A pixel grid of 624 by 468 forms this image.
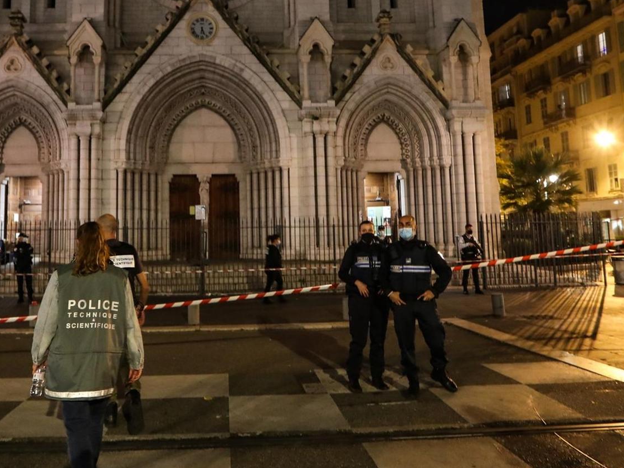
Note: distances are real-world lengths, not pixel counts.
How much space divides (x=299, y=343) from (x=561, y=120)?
37.2 metres

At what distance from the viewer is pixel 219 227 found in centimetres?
1844

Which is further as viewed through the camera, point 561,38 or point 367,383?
point 561,38

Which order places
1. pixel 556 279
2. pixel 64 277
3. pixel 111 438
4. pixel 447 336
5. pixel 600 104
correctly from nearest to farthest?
pixel 64 277
pixel 111 438
pixel 447 336
pixel 556 279
pixel 600 104

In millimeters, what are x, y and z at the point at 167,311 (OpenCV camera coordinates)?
(-3331, 1778, 10848)

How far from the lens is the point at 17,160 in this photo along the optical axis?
55.5ft

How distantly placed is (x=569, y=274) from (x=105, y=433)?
16.3 m

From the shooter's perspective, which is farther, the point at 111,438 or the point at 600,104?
the point at 600,104

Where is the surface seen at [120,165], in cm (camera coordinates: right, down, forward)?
(-660, -235, 1600)

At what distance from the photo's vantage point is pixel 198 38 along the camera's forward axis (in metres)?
16.5

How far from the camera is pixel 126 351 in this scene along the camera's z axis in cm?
298

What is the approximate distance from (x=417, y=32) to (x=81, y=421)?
20.0 meters

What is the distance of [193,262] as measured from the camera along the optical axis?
1547 cm

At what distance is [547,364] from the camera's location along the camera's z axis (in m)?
6.48

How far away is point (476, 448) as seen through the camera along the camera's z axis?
3933 millimetres

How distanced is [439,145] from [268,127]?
628cm

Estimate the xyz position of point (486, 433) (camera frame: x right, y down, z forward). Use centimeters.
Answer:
(143, 166, 423)

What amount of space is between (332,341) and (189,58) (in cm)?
1235

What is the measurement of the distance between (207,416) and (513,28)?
165 feet

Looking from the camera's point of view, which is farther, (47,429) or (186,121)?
(186,121)

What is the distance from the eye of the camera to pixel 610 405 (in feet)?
16.2

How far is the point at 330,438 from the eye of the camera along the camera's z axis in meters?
4.02

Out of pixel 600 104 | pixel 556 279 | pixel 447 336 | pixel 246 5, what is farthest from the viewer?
pixel 600 104
